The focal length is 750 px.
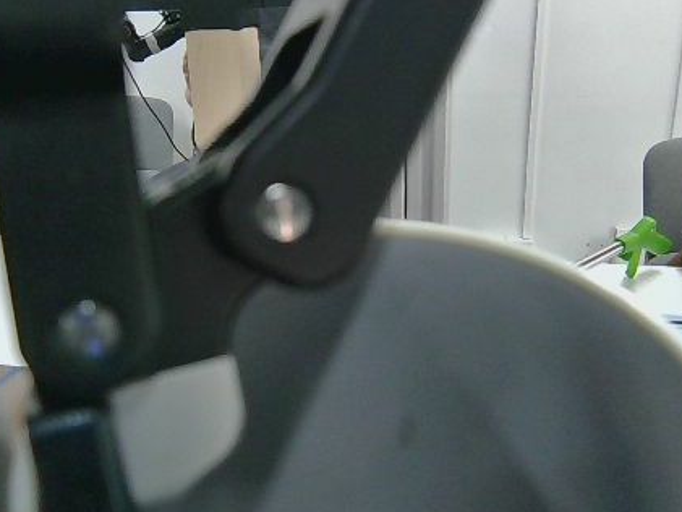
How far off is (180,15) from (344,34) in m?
1.221

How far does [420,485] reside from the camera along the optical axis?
0.137 m

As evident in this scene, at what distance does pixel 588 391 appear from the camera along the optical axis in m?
0.116

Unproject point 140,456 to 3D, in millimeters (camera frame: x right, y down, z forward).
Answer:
(-17, 17, 64)

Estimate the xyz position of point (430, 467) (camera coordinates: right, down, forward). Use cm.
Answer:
(1.6, 3.8, 13.5)

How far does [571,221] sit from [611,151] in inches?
9.93

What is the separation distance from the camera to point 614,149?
238.6 centimetres

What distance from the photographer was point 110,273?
78mm

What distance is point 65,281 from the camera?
0.253ft

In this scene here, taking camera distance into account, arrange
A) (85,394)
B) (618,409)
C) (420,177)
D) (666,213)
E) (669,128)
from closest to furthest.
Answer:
(85,394)
(618,409)
(420,177)
(666,213)
(669,128)

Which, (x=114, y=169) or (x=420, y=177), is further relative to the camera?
(x=420, y=177)

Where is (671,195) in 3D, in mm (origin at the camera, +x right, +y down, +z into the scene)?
(663, -121, 1528)

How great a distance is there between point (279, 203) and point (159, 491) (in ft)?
0.110

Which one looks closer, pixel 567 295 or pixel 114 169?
pixel 114 169

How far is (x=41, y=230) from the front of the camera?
0.075 m

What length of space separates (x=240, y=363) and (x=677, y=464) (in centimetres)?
6.6

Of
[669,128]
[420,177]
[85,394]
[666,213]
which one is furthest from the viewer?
[669,128]

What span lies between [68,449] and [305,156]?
0.040 metres

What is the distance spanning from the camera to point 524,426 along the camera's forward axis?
12.5 cm

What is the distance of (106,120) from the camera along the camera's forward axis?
7.5 centimetres

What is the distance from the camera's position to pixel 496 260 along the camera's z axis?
0.404 feet

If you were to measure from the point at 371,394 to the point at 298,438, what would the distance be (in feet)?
0.052

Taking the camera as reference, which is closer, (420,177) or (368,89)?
(368,89)
